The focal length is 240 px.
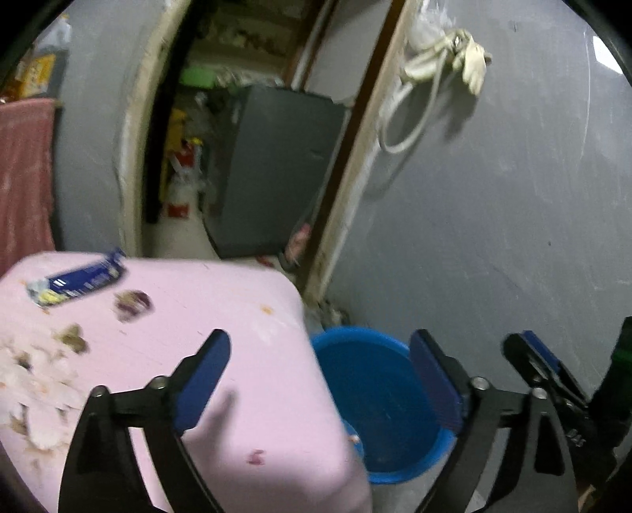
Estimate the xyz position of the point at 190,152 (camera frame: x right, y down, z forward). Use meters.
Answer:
(-0.760, -0.676, 1.193)

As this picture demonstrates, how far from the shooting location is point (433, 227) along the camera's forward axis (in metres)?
0.676

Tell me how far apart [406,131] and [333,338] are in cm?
70.9

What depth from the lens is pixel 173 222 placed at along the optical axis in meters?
1.290

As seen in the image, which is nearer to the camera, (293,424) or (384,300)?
(293,424)

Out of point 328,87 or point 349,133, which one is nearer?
point 349,133

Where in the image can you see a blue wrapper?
(79,282)

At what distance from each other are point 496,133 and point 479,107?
4.01 inches

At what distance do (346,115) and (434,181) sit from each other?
62.3cm

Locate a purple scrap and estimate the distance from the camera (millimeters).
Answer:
(132, 304), 184 millimeters

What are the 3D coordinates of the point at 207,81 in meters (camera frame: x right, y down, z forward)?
(-0.709, -1.195, 1.104)

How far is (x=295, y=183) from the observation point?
1.088 meters

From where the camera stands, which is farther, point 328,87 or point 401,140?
point 328,87

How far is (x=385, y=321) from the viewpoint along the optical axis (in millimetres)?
850

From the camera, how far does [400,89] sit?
0.575m

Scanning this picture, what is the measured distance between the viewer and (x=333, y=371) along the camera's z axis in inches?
16.58

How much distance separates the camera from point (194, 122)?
1167 millimetres

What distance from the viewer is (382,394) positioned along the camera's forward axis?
1.398ft

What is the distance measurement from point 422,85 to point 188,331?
35.21 inches

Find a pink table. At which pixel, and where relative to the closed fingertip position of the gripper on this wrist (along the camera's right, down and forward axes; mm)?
(245, 355), offset (-61, 43, 61)
